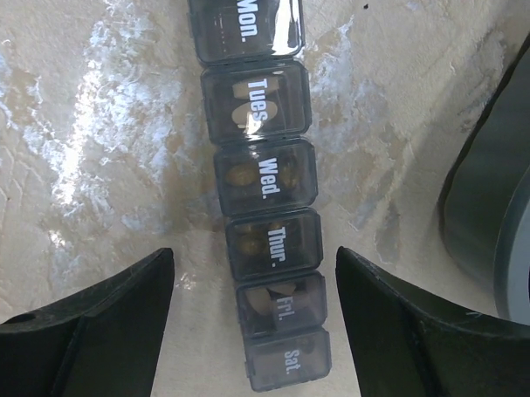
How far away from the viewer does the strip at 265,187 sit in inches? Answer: 5.3 inches
